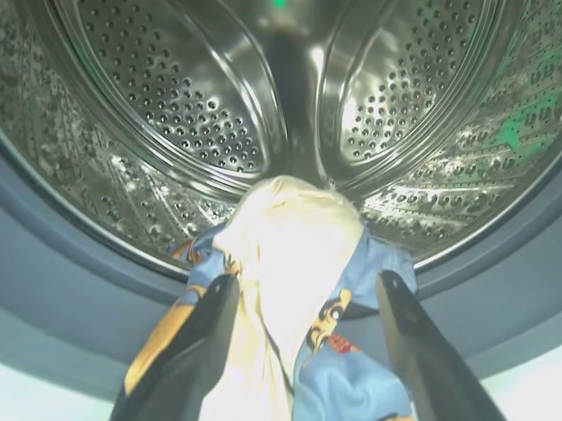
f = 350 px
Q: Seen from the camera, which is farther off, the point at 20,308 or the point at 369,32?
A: the point at 369,32
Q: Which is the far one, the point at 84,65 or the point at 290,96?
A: the point at 290,96
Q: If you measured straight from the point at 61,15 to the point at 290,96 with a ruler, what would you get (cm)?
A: 21.0 centimetres
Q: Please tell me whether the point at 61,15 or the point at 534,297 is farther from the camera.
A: the point at 61,15
